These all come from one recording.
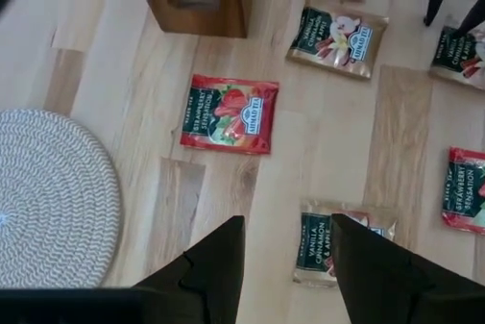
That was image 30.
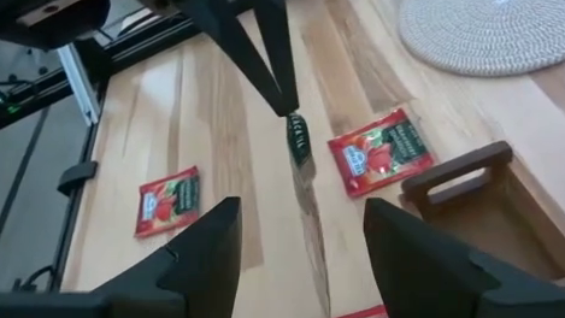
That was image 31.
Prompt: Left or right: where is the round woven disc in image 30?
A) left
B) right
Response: A) left

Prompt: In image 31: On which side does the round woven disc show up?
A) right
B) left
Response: A) right

